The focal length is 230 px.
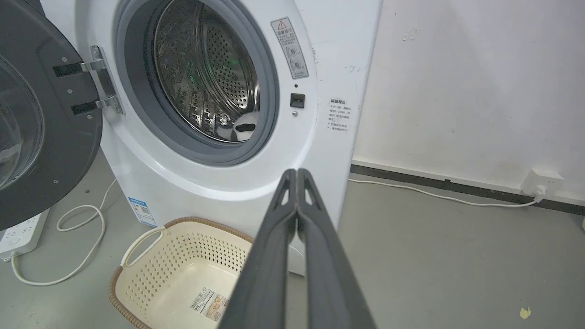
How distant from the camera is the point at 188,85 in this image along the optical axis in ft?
2.039

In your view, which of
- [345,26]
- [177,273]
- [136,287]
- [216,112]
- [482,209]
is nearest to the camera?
[345,26]

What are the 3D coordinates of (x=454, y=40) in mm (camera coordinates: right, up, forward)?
(475, 417, 654)

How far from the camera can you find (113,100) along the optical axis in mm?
493

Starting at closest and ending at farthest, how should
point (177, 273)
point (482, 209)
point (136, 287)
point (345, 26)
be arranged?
point (345, 26)
point (136, 287)
point (177, 273)
point (482, 209)

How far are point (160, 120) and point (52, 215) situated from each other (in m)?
0.695

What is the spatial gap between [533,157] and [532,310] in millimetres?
524

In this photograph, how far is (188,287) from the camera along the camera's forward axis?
23.51 inches

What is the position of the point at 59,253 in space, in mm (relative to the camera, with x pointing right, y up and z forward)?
(-747, -232, 677)

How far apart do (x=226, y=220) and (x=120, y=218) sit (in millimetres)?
512

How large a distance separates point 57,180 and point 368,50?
2.158 ft

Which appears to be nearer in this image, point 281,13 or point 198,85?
point 281,13

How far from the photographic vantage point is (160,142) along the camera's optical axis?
1.752 feet

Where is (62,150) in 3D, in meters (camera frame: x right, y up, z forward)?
(-0.488, 0.063, 0.453)

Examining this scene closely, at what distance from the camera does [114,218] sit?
0.798 m

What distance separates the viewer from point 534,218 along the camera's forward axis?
0.831 m

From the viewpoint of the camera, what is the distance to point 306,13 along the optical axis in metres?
0.292

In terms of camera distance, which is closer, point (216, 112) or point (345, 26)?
point (345, 26)

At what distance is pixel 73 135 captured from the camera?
1.499ft

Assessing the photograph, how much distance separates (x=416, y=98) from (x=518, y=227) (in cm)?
60.9

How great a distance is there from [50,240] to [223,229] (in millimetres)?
653

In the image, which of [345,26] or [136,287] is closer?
[345,26]

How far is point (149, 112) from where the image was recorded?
1.655ft
